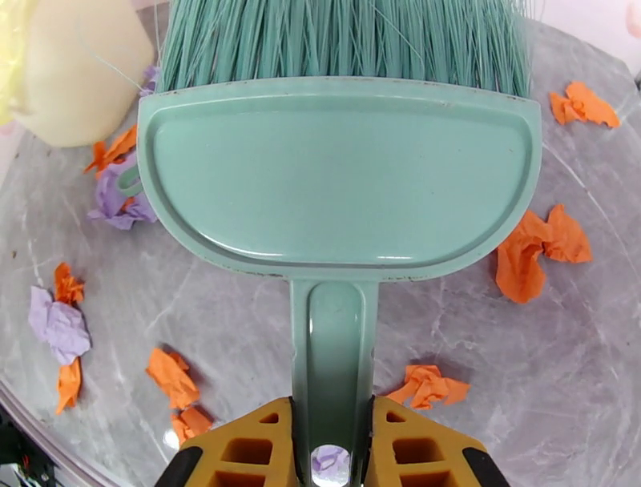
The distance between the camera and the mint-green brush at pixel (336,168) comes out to 76 mm.
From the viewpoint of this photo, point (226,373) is 255 mm away.
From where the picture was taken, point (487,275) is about 260 mm away.
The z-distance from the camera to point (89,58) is 247 mm.
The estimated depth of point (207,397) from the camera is 250 mm.
